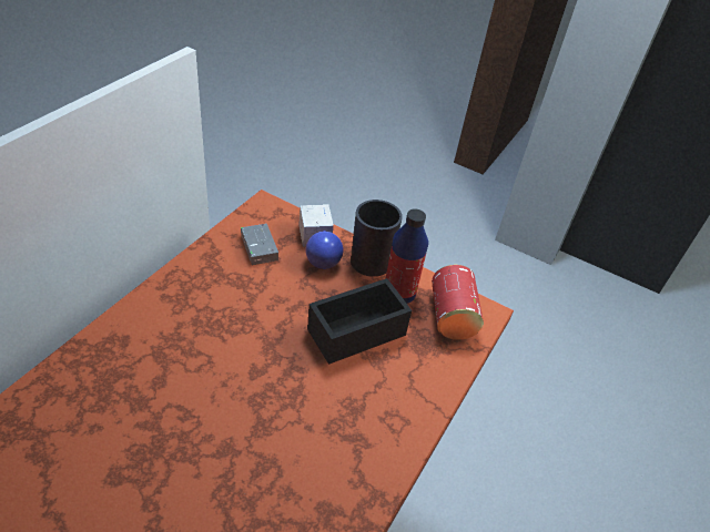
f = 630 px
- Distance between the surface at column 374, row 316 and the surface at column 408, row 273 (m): 0.093
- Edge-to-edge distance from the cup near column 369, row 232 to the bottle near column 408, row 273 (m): 0.018
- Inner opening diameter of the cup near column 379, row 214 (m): 0.071
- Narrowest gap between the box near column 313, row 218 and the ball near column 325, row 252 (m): 0.013
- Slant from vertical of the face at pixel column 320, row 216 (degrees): 90
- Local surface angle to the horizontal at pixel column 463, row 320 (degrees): 90
